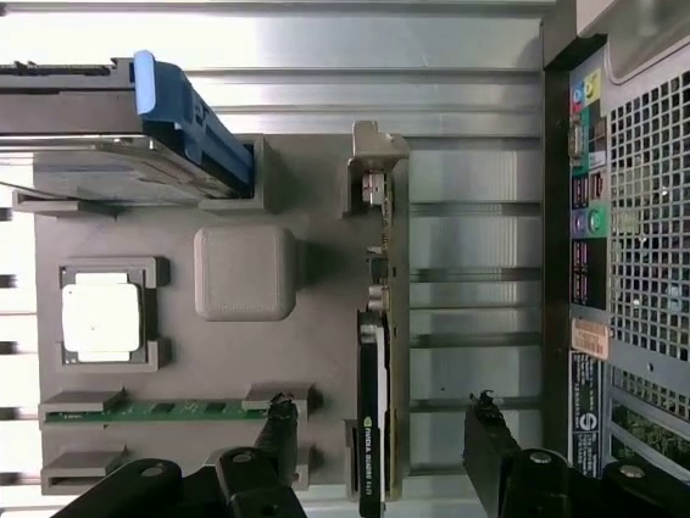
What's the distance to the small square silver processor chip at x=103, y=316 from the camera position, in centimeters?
About 26.9 cm.

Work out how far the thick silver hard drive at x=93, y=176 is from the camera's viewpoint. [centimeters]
The thick silver hard drive at x=93, y=176 sits about 18.3 cm away.

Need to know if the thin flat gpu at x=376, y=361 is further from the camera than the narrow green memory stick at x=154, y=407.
no

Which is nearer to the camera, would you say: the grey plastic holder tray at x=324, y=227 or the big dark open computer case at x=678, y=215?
That would be the big dark open computer case.

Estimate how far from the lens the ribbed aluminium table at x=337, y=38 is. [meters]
It's 0.288 m away.

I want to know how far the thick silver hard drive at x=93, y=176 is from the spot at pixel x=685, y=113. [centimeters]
Straight line: 22.6 cm.

